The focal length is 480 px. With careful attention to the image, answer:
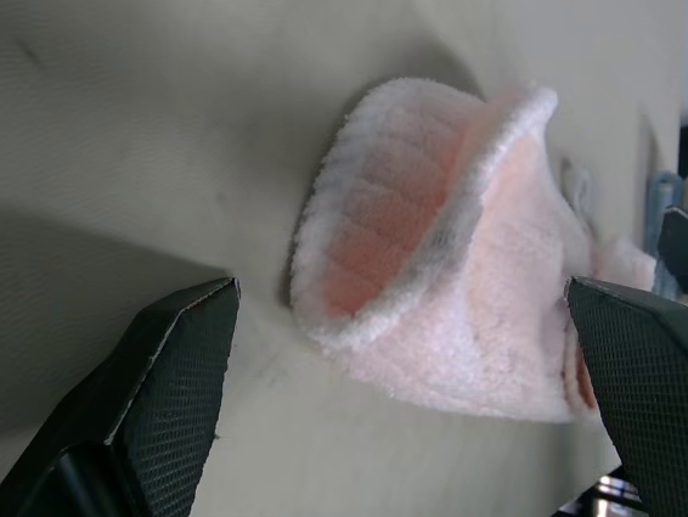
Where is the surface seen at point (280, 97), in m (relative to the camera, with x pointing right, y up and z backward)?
(-0.014, 0.034, -0.102)

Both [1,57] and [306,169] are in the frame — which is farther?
[306,169]

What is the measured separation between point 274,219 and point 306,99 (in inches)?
1.12

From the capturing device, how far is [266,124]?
0.100m

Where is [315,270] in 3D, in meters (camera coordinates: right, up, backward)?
(-0.006, -0.003, -0.107)

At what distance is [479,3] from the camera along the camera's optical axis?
174 millimetres

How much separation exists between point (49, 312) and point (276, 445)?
57mm

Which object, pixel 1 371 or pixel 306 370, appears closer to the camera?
pixel 1 371

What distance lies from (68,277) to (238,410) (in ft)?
0.143

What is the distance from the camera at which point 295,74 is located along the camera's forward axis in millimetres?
105

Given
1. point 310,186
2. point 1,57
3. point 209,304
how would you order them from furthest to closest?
point 310,186, point 209,304, point 1,57

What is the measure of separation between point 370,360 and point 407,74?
0.264ft

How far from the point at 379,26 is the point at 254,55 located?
44 mm

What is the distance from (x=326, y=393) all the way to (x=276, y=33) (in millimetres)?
83

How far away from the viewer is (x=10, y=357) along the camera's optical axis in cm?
6.9

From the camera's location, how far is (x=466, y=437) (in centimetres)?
17.8

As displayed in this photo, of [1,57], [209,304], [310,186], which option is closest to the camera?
[1,57]

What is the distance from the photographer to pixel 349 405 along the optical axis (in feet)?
0.409

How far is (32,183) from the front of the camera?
7.0cm

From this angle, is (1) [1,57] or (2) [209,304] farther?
(2) [209,304]

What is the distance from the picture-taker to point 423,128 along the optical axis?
11.7 cm

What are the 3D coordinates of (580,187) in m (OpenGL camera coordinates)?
(0.143, 0.043, -0.283)

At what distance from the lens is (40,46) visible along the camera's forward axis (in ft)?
0.227
